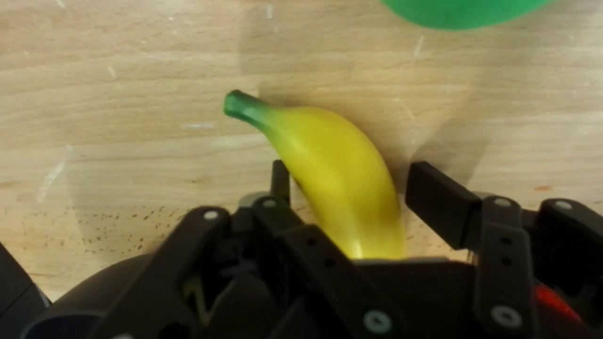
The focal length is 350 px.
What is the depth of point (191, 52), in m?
0.152
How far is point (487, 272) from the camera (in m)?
0.079
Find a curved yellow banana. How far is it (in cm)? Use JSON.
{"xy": [331, 158], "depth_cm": 13.3}
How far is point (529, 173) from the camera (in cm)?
14.3
